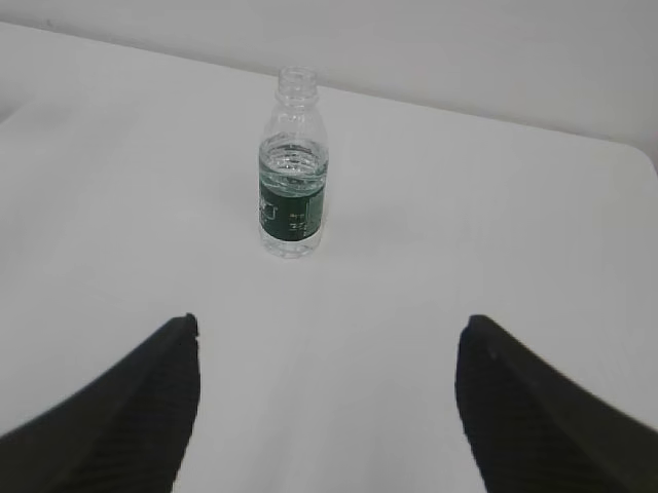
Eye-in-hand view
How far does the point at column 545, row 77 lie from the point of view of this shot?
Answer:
64.5 cm.
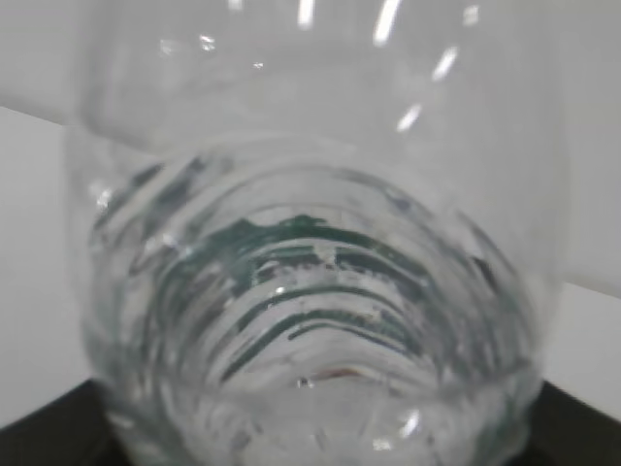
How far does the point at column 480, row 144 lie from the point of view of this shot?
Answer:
38.1 cm.
